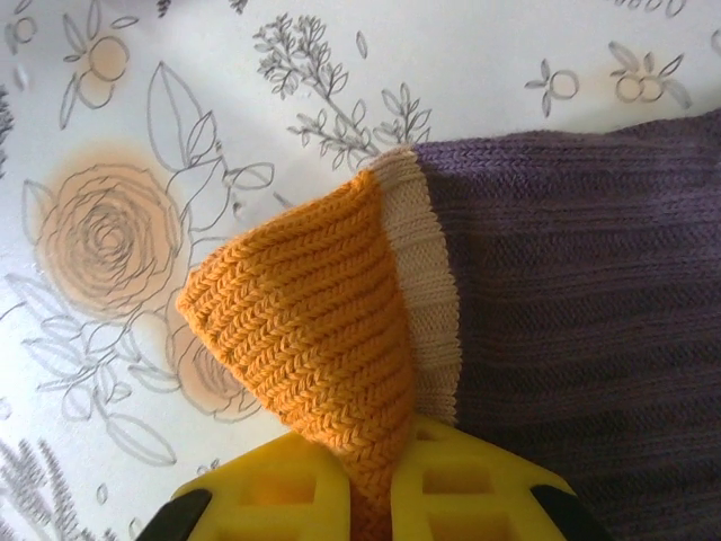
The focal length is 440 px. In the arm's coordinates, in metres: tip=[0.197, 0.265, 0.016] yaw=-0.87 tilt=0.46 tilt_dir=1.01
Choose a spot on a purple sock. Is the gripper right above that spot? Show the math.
Purple sock: pixel (586, 282)
Going straight down, the gripper lands at: (373, 427)
Gap right in the picture ≈ 0.043 m
Gap up in the picture ≈ 0.033 m
Picture right, in the arm's axes = (cos(yaw), sin(yaw)) = (cos(-0.87), sin(-0.87)) = (0.645, -0.764)
Picture up, in the arm's axes = (-sin(yaw), cos(yaw)) = (0.764, 0.645)
Move = gap right × picture right + gap up × picture up = 0.043 × (0.645, -0.764) + 0.033 × (0.764, 0.645) = (0.053, -0.012) m
Goal = tip + move = (0.197, 0.265) + (0.053, -0.012) = (0.250, 0.253) m
Distance to move = √(0.053² + (-0.012)²) = 0.054 m
Lined up (within 0.02 m)? 0.054 ≥ 0.02, so no
